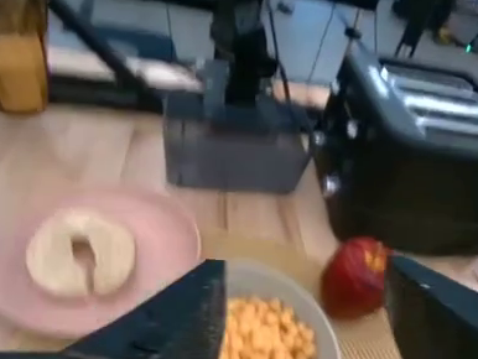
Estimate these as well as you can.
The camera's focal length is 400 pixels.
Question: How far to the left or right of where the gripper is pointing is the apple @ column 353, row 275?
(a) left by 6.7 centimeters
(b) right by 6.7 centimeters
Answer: (b)

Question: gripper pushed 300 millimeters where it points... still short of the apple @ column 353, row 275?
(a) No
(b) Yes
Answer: (a)

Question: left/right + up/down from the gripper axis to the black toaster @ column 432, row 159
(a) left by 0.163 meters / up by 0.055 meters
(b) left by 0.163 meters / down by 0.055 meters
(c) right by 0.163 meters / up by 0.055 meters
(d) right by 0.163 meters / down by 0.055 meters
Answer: (d)

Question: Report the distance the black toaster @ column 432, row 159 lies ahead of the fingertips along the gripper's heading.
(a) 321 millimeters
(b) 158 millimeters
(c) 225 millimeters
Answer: (a)

